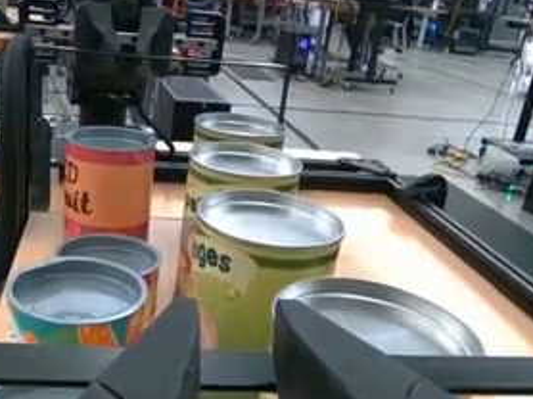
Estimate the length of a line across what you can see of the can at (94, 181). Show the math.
Physical size ≈ 6.0 cm
Edges: (63, 181), (152, 183)
Size in pixels = √((152 - 63)² + (183 - 181)²) = 89 px
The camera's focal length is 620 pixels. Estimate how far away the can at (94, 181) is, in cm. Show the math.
Depth = focal length × physical size / size in pixels = 620 × 6.0 / 89 = 41.8 cm
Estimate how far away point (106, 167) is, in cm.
40.9
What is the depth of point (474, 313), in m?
0.53
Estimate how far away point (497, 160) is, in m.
4.10
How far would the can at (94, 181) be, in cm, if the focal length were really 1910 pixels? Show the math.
Depth = focal length × physical size / size in pixels = 1910 × 6.0 / 89 = 128.8 cm
